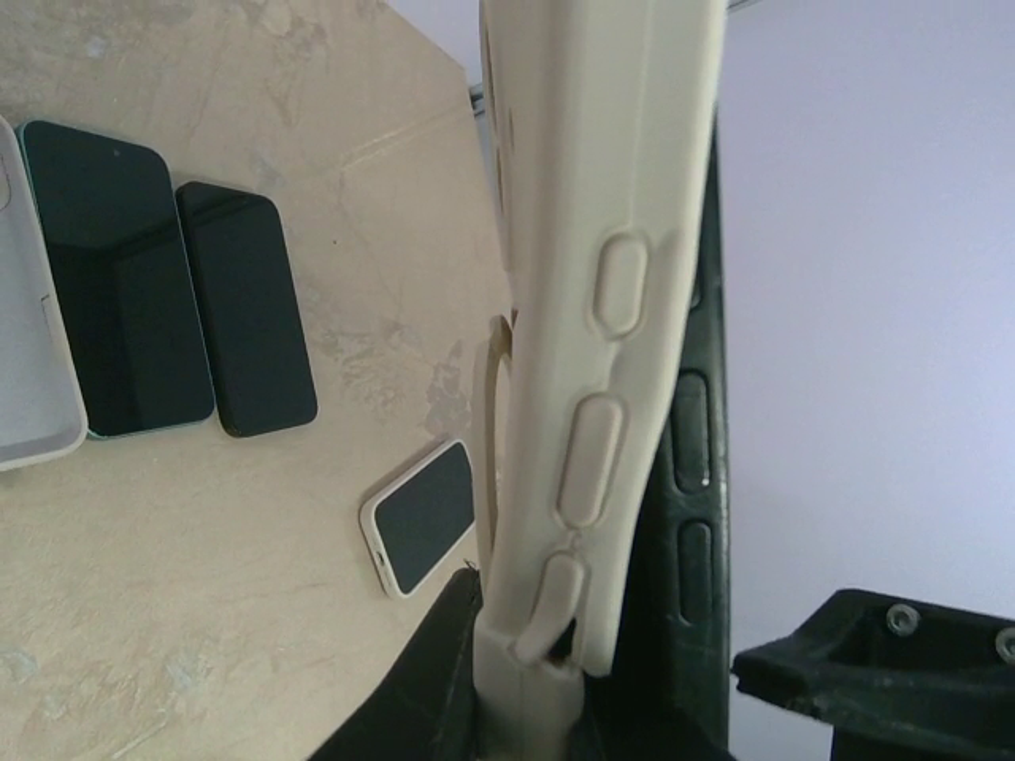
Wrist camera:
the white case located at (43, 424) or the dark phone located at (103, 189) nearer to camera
the white case
